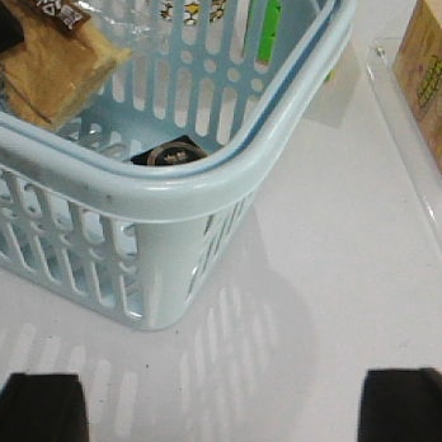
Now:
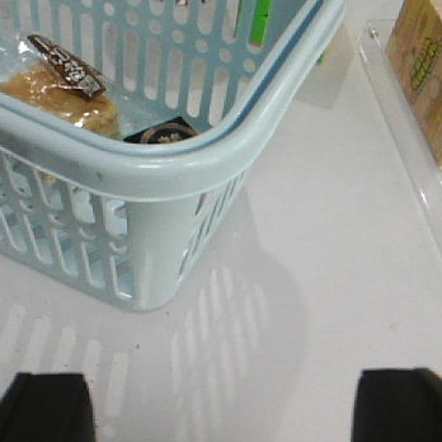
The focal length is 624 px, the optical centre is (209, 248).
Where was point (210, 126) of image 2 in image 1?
[218, 145]
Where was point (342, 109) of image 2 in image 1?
[349, 127]
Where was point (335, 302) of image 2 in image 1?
[345, 321]
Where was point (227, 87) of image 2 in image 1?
[236, 106]
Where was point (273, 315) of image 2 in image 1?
[282, 334]
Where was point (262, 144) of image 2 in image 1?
[270, 165]
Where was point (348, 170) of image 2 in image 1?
[356, 188]
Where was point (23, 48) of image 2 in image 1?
hidden
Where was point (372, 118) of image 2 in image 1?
[380, 136]
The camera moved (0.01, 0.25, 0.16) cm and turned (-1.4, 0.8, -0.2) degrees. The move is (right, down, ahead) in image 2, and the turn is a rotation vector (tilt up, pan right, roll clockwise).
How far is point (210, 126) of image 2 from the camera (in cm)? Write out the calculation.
Same point in image 1: (218, 145)
Lens distortion: small
Corrected for the turn = (218, 145) rotated by (1.4, -0.8, 0.2) degrees = (210, 129)
Parallax in y = 129 − 126 = 3 px, too small to triangulate
Depth ≈ 49.3 cm
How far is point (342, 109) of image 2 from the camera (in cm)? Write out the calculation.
Same point in image 1: (349, 127)
Lens distortion: small
Corrected for the turn = (349, 127) rotated by (1.4, -0.8, 0.2) degrees = (341, 112)
Parallax in y = 112 − 109 = 3 px, too small to triangulate
Depth ≈ 56.3 cm
